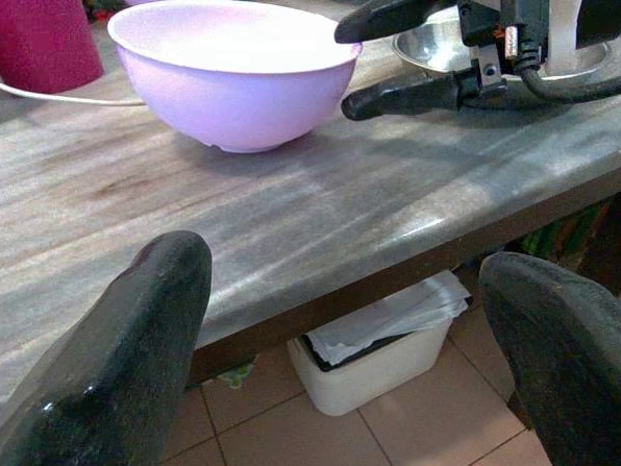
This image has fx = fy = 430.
### Pick the nearer of the spot at (172,340) and the spot at (166,224).
Closer: the spot at (172,340)

### Is the spot at (152,124) nearer to the camera than the spot at (342,243), or the other way round?
Going with the spot at (342,243).

### Estimate the real-world distance between the spot at (172,340) and the spot at (152,124).
Straight line: 26.8 centimeters.

